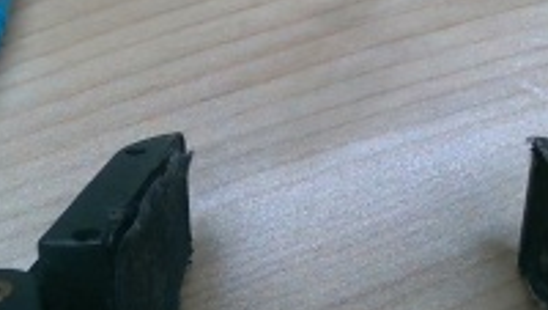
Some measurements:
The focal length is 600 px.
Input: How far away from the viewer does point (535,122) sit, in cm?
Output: ~11.9 centimeters
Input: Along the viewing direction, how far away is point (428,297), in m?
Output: ~0.102 meters
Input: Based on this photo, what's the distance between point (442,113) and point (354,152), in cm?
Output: ~2.1 centimeters
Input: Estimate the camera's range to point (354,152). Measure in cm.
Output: ~11.7 centimeters
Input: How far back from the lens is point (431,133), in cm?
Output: ~11.8 centimeters
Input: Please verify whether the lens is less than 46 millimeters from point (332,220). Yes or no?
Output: No
